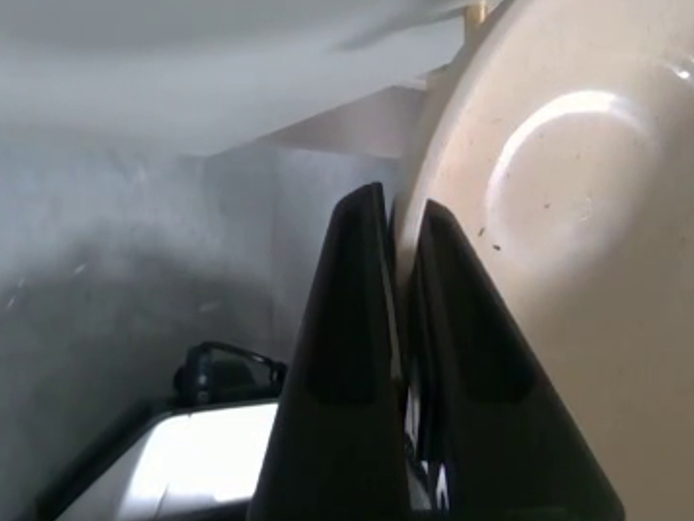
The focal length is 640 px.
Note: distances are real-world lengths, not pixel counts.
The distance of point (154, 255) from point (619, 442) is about 654 millimetres.
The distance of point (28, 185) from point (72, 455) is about 316 millimetres.
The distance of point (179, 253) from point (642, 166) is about 650 millimetres.
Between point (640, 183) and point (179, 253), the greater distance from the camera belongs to point (179, 253).
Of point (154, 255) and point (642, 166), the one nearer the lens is point (642, 166).
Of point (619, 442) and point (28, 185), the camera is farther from point (28, 185).
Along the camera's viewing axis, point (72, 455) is 738 millimetres out.
